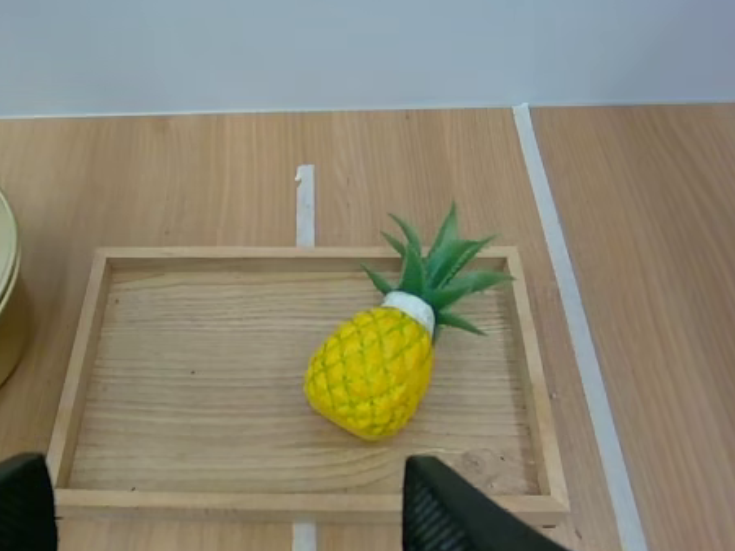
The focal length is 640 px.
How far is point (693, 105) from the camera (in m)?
0.47
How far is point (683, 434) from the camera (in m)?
0.34
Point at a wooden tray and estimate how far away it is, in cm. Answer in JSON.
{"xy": [184, 419], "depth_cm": 35.0}
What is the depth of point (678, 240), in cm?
40.8
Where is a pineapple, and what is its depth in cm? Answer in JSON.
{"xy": [369, 374], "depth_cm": 29.9}
